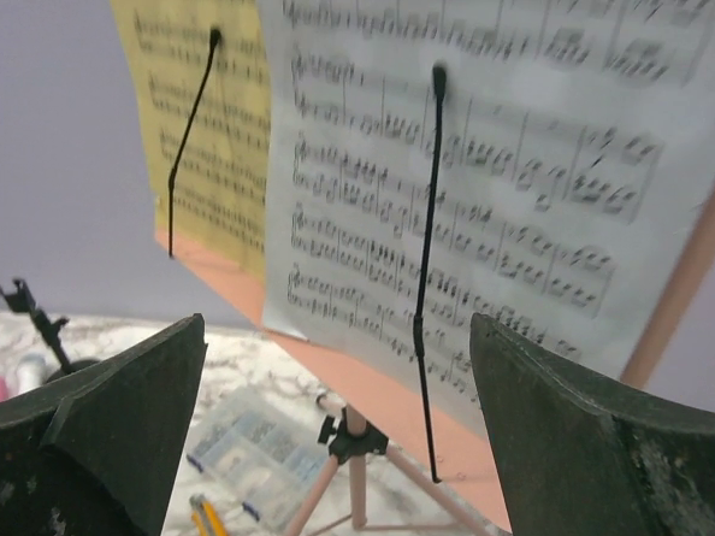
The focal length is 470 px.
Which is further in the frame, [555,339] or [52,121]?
[52,121]

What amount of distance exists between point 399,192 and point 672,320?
12.2cm

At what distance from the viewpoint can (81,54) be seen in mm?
649

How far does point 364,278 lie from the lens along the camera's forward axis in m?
0.268

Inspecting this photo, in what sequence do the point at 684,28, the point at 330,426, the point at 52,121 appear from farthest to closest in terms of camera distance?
the point at 52,121
the point at 330,426
the point at 684,28

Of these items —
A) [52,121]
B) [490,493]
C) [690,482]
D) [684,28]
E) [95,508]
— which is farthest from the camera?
[52,121]

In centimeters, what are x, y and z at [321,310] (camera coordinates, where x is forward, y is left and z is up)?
(29.7, 2.2, -2.6)

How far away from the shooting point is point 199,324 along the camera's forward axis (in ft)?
0.480

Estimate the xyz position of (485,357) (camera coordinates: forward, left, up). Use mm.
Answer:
(133, -36, -25)

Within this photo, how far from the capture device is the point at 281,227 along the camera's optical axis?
0.289 metres

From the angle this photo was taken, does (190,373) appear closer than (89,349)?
Yes

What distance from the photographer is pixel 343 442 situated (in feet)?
1.532

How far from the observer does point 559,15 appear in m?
0.147

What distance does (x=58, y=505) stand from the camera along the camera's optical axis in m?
0.077

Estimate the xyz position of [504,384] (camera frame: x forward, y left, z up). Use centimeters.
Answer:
(11.6, -3.6, -2.9)

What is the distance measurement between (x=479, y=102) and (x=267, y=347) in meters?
0.794

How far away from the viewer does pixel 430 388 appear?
268 millimetres

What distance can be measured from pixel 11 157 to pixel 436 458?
2.795 feet

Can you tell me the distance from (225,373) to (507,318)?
73.9 centimetres

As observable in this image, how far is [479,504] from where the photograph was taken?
0.754 ft

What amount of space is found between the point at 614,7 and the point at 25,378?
968 mm

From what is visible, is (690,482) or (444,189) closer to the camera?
(690,482)

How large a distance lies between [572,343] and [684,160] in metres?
0.082
